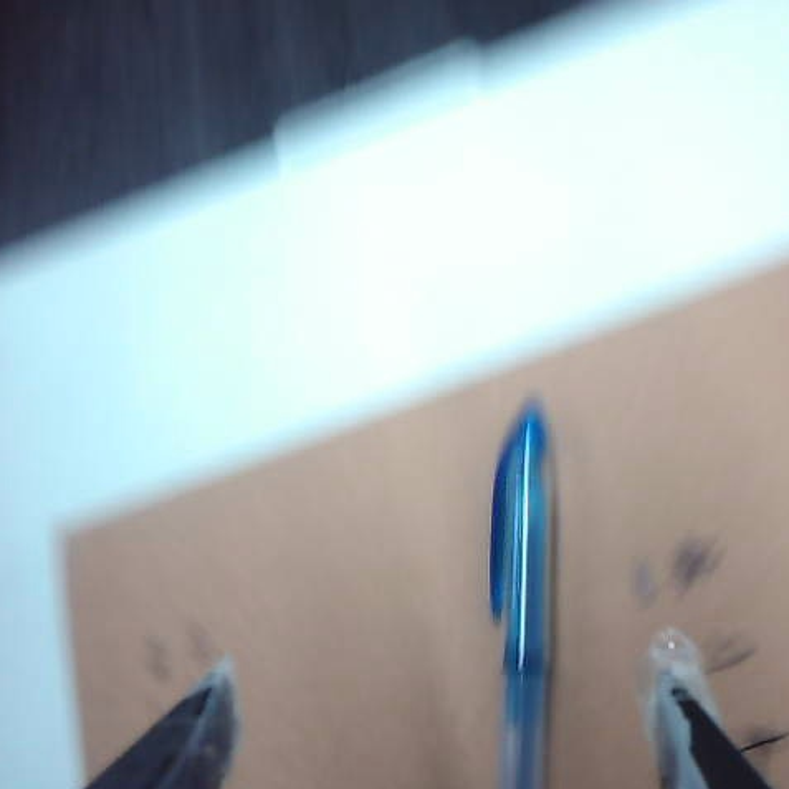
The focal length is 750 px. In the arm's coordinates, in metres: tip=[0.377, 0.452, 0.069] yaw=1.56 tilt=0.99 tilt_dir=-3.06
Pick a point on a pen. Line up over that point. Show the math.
Pen: pixel (520, 521)
Where the gripper would land: (525, 719)
Offset right in the image ≈ -0.001 m
Offset up in the image ≈ 0.047 m
Image right, in the arm's axes = (cos(yaw), sin(yaw)) = (cos(1.56), sin(1.56)) = (0.011, 1.000)
Image up, in the arm's axes = (-sin(yaw), cos(yaw)) = (-1.000, 0.011)
Move = offset right × image right + offset up × image up = -0.001 × (0.011, 1.000) + 0.047 × (-1.000, 0.011) = (-0.047, 0.000) m
Target = tip + move = (0.377, 0.452) + (-0.047, 0.000) = (0.330, 0.452) m
Distance to move = √((-0.047)² + 0.000²) = 0.047 m
Lined up to begin with (within 0.02 m)? 0.047 ≥ 0.02, so no
